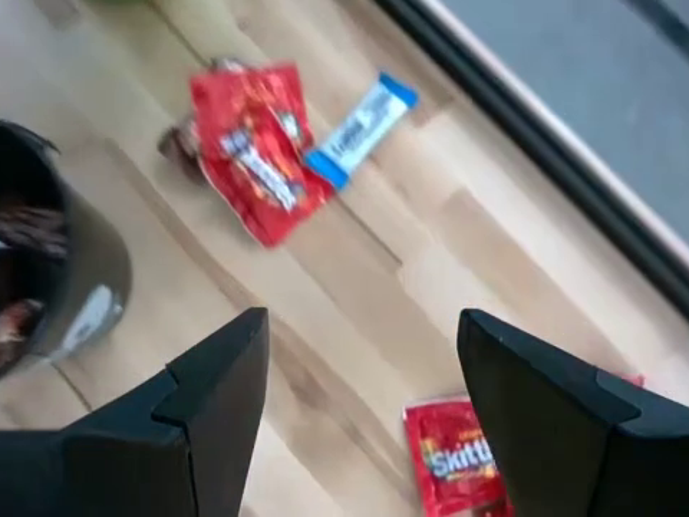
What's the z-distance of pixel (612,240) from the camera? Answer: 34.8 cm
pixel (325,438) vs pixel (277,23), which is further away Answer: pixel (277,23)
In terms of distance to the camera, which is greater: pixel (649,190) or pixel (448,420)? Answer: pixel (649,190)
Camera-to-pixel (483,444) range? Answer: 30.8 cm
